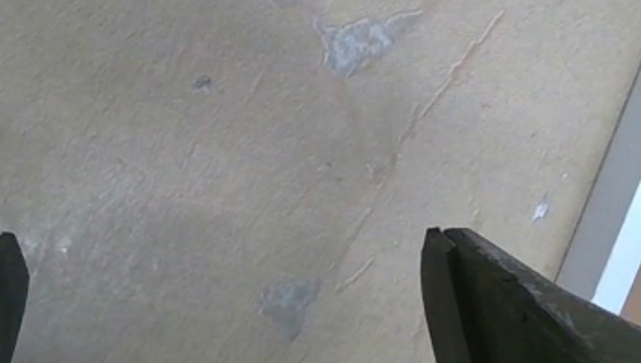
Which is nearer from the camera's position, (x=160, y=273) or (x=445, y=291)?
(x=445, y=291)

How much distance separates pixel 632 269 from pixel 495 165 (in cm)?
6.1

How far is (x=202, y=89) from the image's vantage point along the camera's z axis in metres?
0.18

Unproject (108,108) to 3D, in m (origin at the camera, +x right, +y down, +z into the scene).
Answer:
(-0.046, -0.016, 0.168)

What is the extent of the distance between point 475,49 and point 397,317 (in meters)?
0.08

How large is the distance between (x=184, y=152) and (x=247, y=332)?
0.05 metres

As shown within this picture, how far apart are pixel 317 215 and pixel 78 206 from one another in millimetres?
61

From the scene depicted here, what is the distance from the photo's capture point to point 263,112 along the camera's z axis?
7.35 inches

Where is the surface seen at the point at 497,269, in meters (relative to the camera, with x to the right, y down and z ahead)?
(0.027, 0.013, 0.125)

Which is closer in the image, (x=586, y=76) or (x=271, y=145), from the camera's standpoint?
(x=271, y=145)

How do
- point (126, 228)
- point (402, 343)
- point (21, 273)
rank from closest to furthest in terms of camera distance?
1. point (21, 273)
2. point (126, 228)
3. point (402, 343)

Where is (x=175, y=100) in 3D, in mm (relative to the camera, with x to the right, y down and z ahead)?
(-33, -18, 175)

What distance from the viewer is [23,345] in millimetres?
177

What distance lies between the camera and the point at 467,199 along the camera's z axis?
22.8 cm

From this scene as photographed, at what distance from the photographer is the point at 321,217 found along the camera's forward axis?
8.09 inches

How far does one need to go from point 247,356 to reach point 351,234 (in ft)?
0.14

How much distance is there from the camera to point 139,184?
17.8cm

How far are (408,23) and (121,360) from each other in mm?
108

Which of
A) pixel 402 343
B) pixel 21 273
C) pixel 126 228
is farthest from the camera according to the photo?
pixel 402 343

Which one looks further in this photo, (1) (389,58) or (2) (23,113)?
(1) (389,58)

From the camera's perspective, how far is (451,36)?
0.676 ft

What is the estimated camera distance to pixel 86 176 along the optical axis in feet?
0.56

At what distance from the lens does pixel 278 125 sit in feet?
0.62
